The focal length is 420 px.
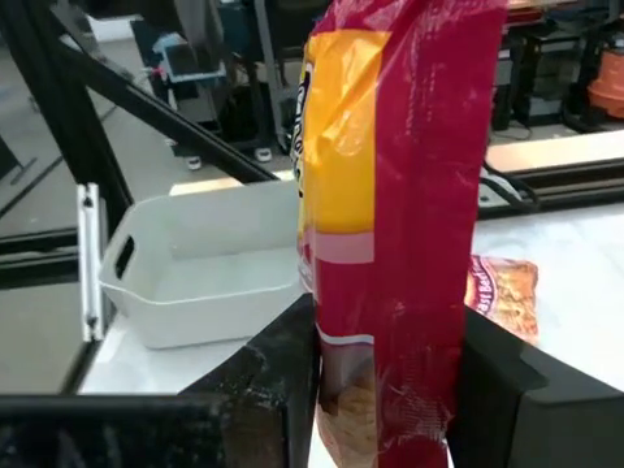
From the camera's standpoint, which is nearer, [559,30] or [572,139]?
[572,139]

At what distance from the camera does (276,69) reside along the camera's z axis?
2401mm

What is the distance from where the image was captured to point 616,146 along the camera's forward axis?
0.556m

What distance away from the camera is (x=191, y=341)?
0.365 m

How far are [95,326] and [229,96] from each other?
7.885ft

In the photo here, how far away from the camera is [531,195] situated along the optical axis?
0.467m

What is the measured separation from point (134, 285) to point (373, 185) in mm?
378

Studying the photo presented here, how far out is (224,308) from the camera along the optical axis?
0.341m

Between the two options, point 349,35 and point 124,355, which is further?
point 124,355

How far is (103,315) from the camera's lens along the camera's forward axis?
1.335 feet

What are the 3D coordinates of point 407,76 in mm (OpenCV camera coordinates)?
(14, -23, 61)

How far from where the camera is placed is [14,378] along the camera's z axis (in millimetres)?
1388

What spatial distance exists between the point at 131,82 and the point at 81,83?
45 mm

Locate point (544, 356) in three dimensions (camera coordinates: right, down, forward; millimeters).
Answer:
(38, 20, 68)

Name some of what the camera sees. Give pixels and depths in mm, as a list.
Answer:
- empty white bin (199, 278): 444 mm

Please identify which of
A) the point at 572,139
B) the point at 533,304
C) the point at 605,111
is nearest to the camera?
the point at 533,304

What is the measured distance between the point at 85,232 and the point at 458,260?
1.408 ft

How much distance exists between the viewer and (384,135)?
0.064 m
